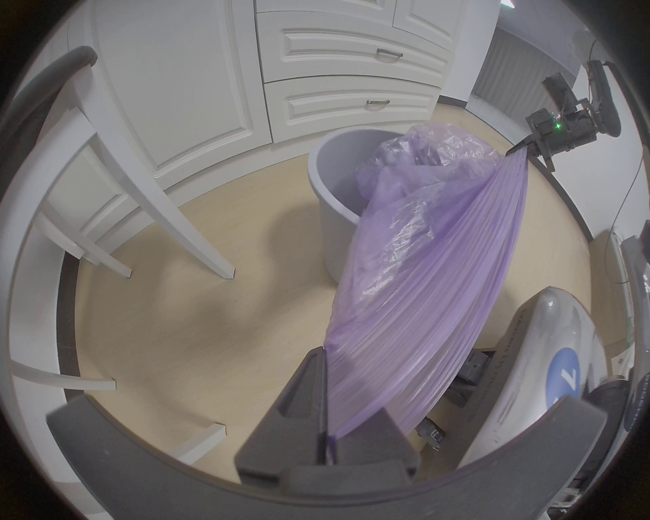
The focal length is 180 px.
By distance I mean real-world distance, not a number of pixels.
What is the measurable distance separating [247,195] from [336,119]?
38.4cm

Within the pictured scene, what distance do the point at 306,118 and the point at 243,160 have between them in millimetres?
235

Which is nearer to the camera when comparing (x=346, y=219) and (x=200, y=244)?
(x=346, y=219)

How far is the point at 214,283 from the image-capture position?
36.1 cm

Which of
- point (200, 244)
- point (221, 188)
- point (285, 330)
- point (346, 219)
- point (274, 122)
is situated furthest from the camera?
point (221, 188)

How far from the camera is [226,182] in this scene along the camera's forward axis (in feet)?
1.654

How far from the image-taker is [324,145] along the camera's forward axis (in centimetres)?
20.1

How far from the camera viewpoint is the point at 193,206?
462mm

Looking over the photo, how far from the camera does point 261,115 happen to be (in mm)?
372

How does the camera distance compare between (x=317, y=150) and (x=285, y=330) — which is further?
(x=285, y=330)

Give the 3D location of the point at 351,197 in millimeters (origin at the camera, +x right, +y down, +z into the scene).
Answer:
(45, -108, 287)

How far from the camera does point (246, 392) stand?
0.860ft

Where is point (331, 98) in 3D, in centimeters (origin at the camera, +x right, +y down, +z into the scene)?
(2.1, -49.2, 41.4)

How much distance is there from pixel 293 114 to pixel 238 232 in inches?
14.77

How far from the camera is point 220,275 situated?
346 mm

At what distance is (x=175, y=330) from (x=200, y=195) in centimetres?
41.5

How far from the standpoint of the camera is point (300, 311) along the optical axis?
343 mm

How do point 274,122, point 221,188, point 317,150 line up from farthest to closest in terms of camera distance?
point 221,188 > point 274,122 > point 317,150

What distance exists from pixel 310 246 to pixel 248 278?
159 mm

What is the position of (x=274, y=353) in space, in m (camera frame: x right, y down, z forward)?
(-0.096, 0.176, 0.302)

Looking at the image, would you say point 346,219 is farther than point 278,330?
No

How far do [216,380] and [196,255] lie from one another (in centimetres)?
24.4

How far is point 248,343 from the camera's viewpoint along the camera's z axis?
311 millimetres
